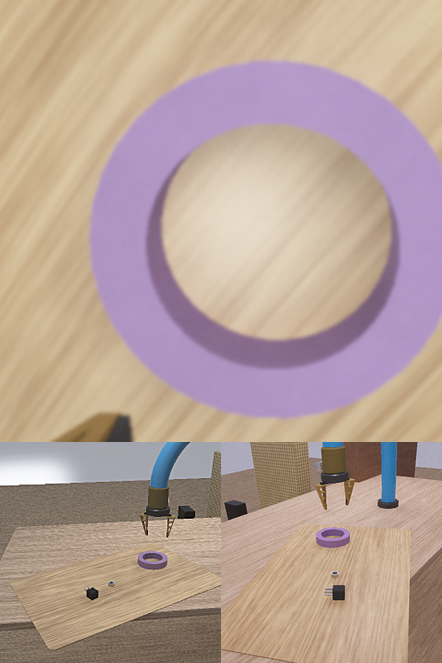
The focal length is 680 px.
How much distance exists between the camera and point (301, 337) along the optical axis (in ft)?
0.755

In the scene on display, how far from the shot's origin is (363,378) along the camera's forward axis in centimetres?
20.6

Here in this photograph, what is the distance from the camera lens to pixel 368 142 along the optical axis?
0.619 ft

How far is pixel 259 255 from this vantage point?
0.740 ft
